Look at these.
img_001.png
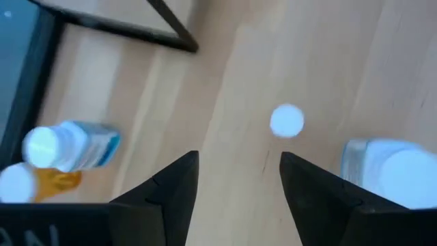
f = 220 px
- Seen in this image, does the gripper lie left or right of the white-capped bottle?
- left
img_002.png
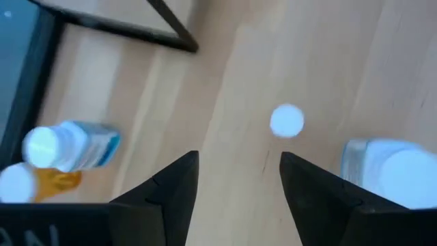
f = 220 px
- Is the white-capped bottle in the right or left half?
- right
